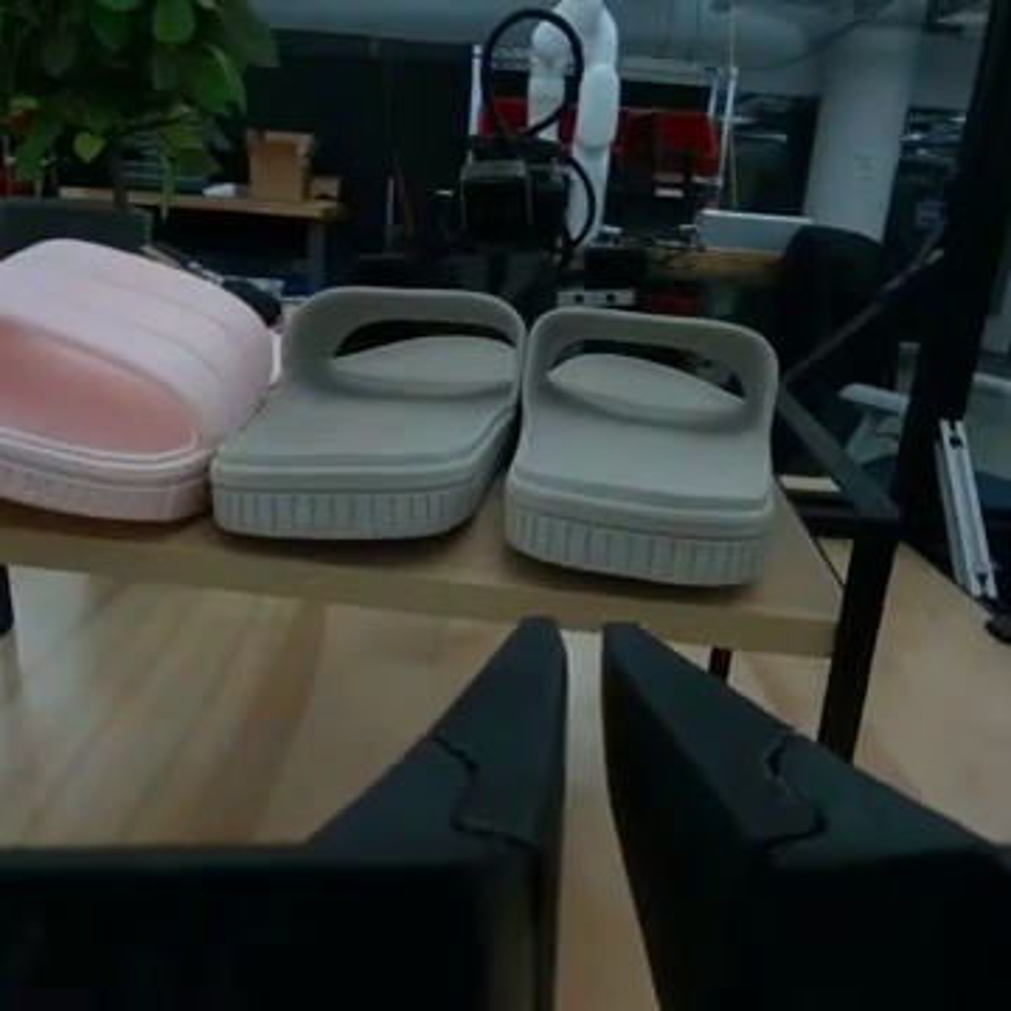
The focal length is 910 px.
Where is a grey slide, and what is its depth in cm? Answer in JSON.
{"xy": [366, 459], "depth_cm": 26.4}
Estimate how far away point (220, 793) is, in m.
0.391
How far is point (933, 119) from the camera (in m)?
4.474
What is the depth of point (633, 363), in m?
0.394
